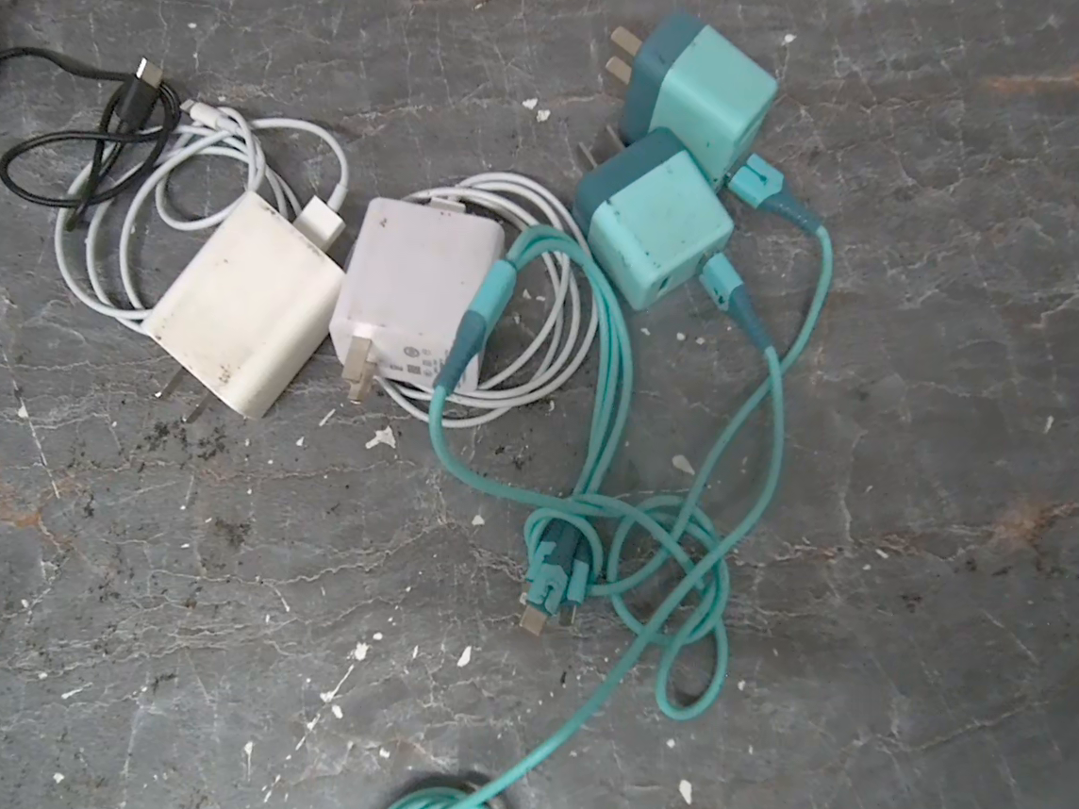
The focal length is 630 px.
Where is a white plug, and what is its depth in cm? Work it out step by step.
Pixel: (426, 251)
Opposite edges: (385, 377), (444, 203)
Size in pixels = √((444 − 385)² + (377 − 203)²) = 184 px
True size ≈ 6.1 cm
Depth = focal length × true size ÷ size in pixels = 630 × 6.1 ÷ 184 = 20.9 cm
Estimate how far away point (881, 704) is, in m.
0.216
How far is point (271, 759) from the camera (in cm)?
21.7
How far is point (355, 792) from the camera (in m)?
0.215
